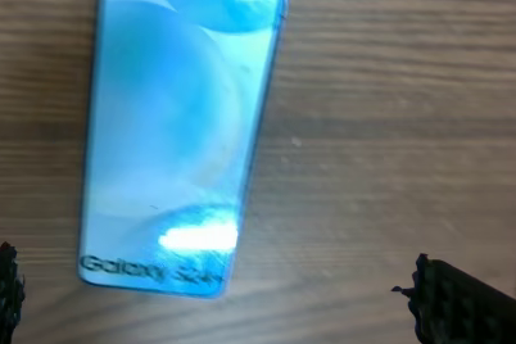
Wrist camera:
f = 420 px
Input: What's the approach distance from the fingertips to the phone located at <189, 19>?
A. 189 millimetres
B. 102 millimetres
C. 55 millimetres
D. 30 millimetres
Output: B. 102 millimetres
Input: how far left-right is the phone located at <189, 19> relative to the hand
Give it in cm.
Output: 1.2 centimetres left
